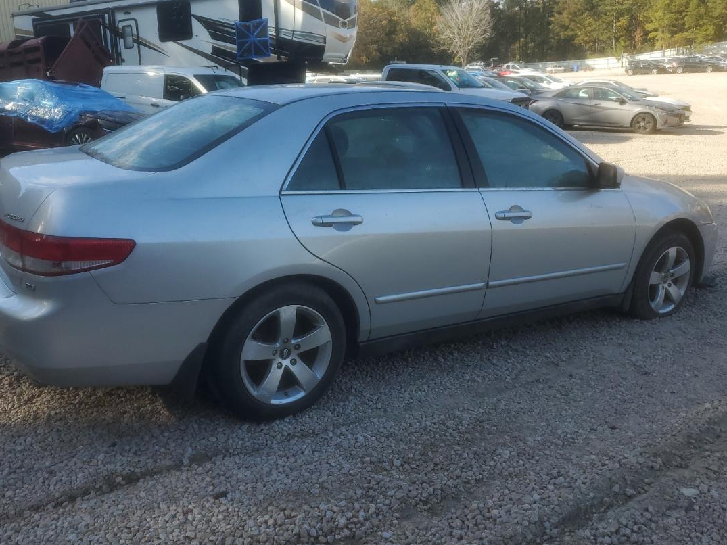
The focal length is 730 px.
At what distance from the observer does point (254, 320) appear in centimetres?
331

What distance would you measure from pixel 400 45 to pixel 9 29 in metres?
36.9

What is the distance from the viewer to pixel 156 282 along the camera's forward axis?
3.03 m

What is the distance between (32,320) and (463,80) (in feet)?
55.3

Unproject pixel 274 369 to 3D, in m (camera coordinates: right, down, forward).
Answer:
(-0.42, 0.46, 3.47)

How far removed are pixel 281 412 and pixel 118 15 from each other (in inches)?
649

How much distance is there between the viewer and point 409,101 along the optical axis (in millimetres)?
4070

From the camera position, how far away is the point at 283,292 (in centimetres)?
336

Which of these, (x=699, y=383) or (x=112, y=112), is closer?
(x=699, y=383)

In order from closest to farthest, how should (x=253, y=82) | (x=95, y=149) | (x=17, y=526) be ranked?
(x=17, y=526)
(x=95, y=149)
(x=253, y=82)

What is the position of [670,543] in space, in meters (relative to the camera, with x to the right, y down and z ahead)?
(1.13, 1.00, 2.76)

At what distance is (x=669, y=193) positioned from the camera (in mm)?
5125

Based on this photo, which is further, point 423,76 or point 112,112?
point 423,76

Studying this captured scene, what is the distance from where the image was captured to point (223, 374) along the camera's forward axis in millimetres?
3314

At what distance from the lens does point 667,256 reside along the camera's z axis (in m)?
5.06

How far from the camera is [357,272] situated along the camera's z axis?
3.58 m

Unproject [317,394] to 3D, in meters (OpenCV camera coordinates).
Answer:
(-0.23, 0.60, 3.65)

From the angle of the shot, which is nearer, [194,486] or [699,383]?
[194,486]

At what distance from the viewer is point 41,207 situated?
119 inches

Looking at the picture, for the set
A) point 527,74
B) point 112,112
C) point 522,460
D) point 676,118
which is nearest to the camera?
point 522,460

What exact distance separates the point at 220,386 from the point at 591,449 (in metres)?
1.72

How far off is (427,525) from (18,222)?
2.10 meters

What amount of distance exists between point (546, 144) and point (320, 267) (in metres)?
1.90
